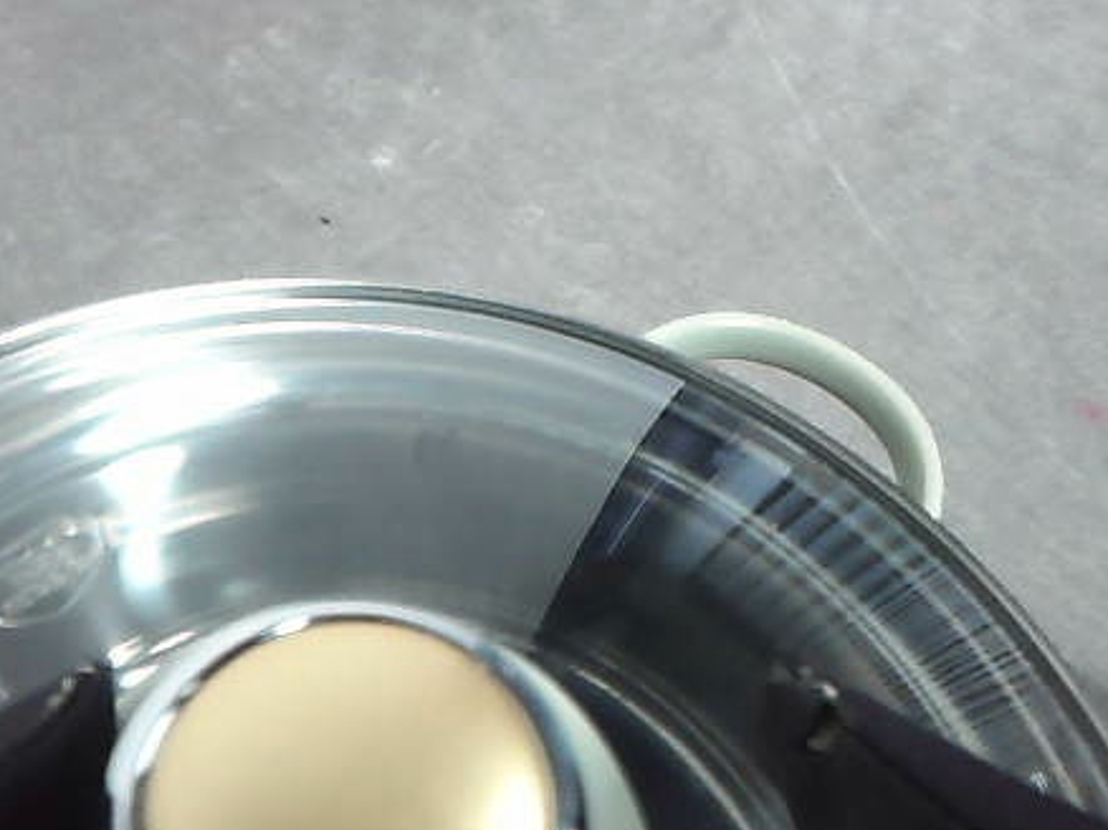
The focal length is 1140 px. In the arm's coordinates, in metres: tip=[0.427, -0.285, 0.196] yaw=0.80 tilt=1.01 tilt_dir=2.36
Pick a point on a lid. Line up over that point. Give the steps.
Lid: pixel (127, 476)
Where the gripper would land: (440, 696)
Offset right in the image ≈ -0.056 m
Offset up in the image ≈ 0.063 m
Image right, in the arm's axes = (cos(yaw), sin(yaw)) = (cos(0.80), sin(0.80)) = (0.697, 0.717)
Image up, in the arm's axes = (-sin(yaw), cos(yaw)) = (-0.717, 0.697)
Move = offset right × image right + offset up × image up = -0.056 × (0.697, 0.717) + 0.063 × (-0.717, 0.697) = (-0.084, 0.004) m
Target = tip + move = (0.427, -0.285) + (-0.084, 0.004) = (0.343, -0.281) m
Distance to move = √((-0.084)² + 0.004²) = 0.084 m
Lined up before the move (within 0.02 m)? 0.084 ≥ 0.02, so no
